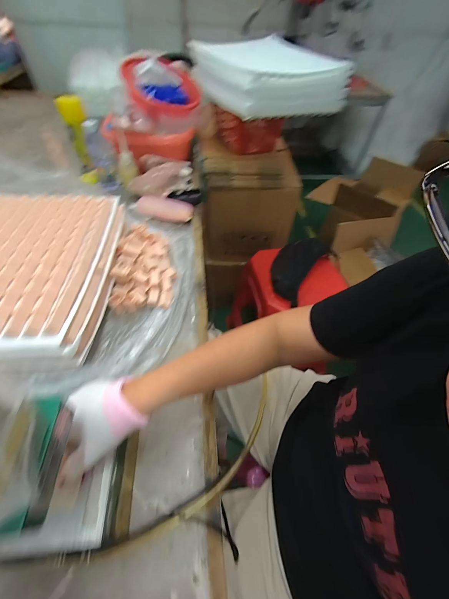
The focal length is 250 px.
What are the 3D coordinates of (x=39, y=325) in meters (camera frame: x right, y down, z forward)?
(-0.287, 0.040, 0.393)

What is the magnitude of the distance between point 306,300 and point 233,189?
43.2 cm

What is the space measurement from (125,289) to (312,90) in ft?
2.179

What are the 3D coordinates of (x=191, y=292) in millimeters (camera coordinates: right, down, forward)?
(-70, -14, 541)

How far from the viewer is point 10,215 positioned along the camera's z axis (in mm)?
544

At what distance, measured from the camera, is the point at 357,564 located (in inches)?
13.00

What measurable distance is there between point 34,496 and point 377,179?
6.364ft

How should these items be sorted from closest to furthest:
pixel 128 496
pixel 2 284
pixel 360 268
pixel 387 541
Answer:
1. pixel 387 541
2. pixel 128 496
3. pixel 2 284
4. pixel 360 268

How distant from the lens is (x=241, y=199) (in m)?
0.855

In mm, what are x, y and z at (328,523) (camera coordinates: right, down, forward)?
(151, 328, 369)

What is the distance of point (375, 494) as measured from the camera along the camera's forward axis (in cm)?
22.9

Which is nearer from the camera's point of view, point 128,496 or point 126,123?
point 128,496

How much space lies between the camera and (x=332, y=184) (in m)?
1.426

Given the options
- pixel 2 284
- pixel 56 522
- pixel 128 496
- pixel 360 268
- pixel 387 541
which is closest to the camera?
pixel 387 541

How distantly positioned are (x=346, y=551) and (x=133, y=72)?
1129 mm

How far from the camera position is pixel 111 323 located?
1.620 ft

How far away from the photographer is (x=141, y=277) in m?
0.539

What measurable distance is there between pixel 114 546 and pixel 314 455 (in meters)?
0.316

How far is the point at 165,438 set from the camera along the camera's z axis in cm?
38.0

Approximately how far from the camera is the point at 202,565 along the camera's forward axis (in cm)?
30.1

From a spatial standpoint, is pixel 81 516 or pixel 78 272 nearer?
pixel 81 516

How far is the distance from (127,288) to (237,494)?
45.1 centimetres

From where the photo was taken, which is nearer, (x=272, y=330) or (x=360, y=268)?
(x=272, y=330)
